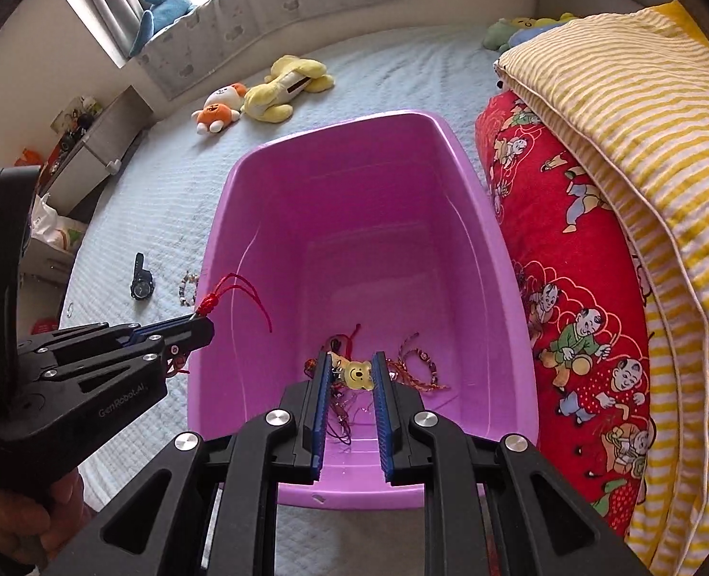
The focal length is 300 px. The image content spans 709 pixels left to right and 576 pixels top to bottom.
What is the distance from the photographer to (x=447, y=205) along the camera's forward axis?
298mm

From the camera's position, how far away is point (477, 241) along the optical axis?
0.723ft

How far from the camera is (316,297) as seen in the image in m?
0.42

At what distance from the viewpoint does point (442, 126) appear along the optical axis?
10.12 inches

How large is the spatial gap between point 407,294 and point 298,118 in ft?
1.75

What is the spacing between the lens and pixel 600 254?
152 millimetres

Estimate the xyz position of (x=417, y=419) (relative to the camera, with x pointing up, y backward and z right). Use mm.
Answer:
(-37, -76, 18)

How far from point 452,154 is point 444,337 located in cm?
21.7

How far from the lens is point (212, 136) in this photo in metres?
0.72

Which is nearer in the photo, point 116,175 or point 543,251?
point 543,251

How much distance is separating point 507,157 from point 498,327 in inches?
7.71

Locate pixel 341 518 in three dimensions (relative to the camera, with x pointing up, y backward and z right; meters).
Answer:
(-0.287, -0.283, -0.016)

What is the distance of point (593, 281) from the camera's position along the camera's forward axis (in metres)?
0.15

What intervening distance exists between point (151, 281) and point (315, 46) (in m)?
1.00

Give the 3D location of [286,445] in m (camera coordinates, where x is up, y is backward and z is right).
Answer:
(-0.042, -0.069, -0.018)

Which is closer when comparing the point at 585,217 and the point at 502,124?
the point at 585,217

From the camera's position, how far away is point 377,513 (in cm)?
27.7

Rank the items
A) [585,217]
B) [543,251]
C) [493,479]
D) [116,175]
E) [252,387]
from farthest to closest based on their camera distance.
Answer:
1. [116,175]
2. [252,387]
3. [543,251]
4. [585,217]
5. [493,479]

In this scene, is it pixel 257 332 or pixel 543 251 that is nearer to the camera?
pixel 543 251

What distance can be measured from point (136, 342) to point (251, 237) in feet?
0.70

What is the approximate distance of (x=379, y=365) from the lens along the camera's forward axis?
0.11 m

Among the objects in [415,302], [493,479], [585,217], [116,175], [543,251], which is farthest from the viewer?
[116,175]

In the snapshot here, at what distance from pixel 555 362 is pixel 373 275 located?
0.28 meters
